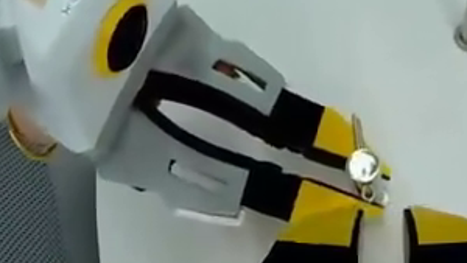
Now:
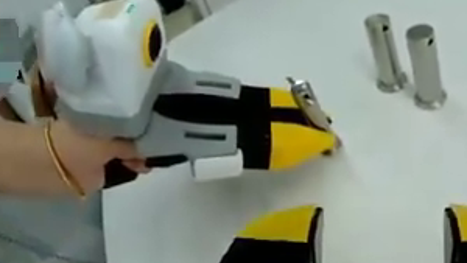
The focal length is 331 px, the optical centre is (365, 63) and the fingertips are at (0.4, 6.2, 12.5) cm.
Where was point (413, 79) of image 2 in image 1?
out of view
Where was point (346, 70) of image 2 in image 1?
[425, 1]
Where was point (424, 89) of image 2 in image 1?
out of view
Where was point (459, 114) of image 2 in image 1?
out of view
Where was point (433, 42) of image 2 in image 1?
out of view
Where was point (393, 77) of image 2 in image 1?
out of view
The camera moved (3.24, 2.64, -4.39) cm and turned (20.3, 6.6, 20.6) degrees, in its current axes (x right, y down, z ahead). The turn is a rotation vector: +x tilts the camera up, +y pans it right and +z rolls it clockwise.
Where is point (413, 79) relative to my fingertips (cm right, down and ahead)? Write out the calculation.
Match in image 1: out of view, so can't triangulate
Estimated depth ~ 24.4 cm
Right of the camera = (x - centre x) * depth / focal length = (413 - 365) * 24.4 / 331 = 3.5 cm
Down from the camera = (y - centre y) * depth / focal length = (79 - 63) * 24.4 / 331 = 1.2 cm
Offset = (right, down, depth) - fingertips = (3.5, 1.2, 24.4) - (0.4, 6.2, 12.5) = (3.1, -5.0, 11.9) cm
If I closed now, would that point be between the fingertips? no
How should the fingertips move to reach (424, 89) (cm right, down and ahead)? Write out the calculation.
Match in image 1: out of view, so can't triangulate
Estimated depth ~ 23.9 cm
Right of the camera = (x - centre x) * depth / focal length = (424 - 365) * 23.9 / 331 = 4.3 cm
Down from the camera = (y - centre y) * depth / focal length = (89 - 63) * 23.9 / 331 = 1.9 cm
Offset = (right, down, depth) - fingertips = (4.3, 1.9, 23.9) - (0.4, 6.2, 12.5) = (3.9, -4.3, 11.4) cm
If I closed now, would that point be between the fingertips? no
